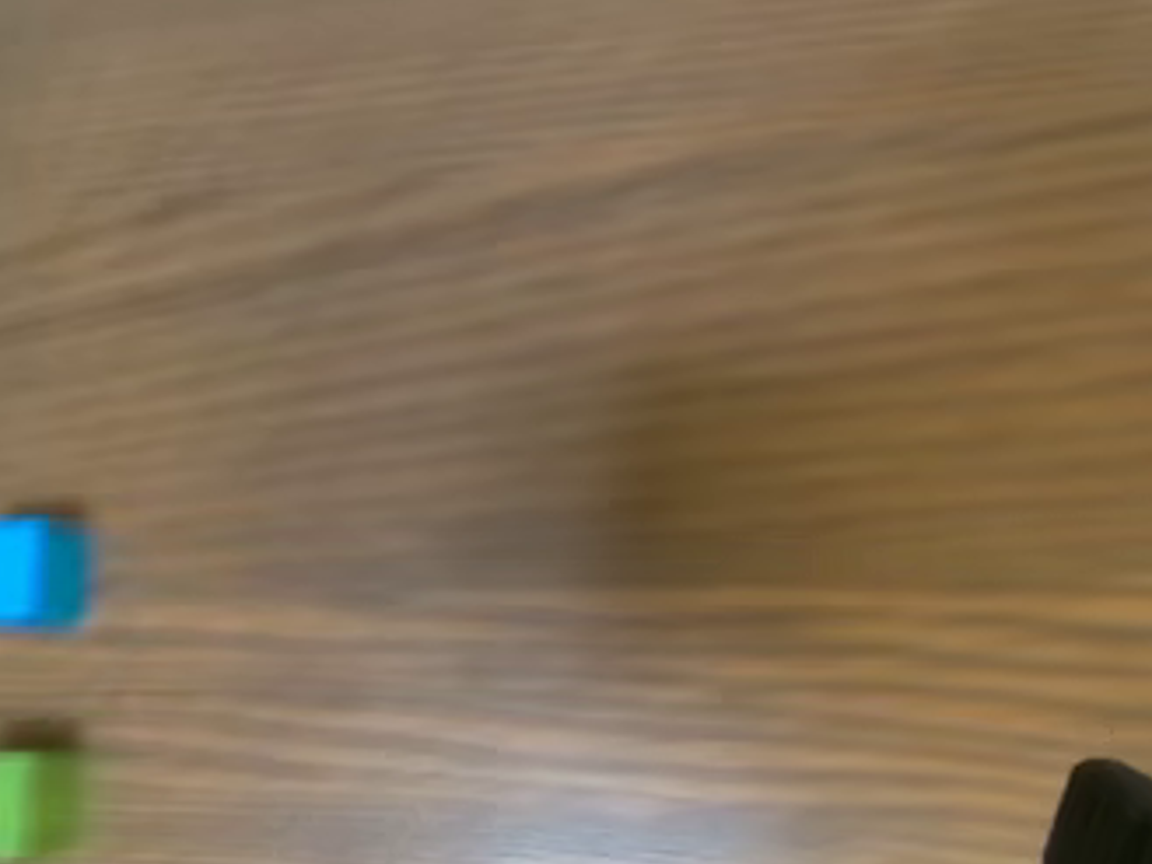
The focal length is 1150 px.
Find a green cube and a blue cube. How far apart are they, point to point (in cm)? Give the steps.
Green cube: pixel (12, 795), depth ≈ 30.1 cm
Blue cube: pixel (19, 557), depth ≈ 31.5 cm
Offset in the image plane ≈ 6.2 cm
Depth offset = 31.5 − 30.1 = 1.4 cm
Total distance = √(offset in the image plane² + depth offset²) = √(6.2² + 1.4²) = 6.4 cm
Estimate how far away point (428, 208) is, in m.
0.341
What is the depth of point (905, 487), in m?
0.293
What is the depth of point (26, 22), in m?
0.390
